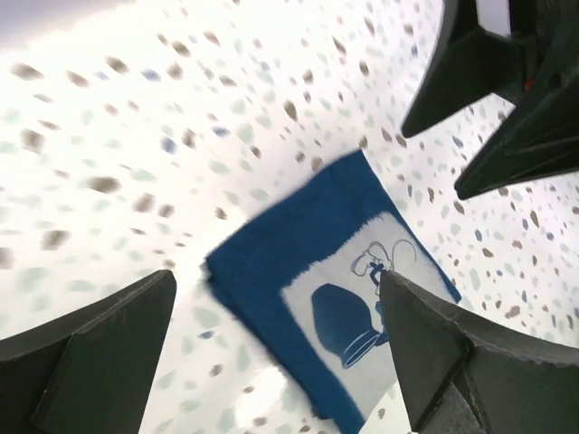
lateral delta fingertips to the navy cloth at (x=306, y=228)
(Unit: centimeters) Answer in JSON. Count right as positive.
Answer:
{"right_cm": 2.0}
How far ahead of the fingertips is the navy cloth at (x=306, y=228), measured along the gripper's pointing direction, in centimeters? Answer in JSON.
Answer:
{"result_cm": 15.3}
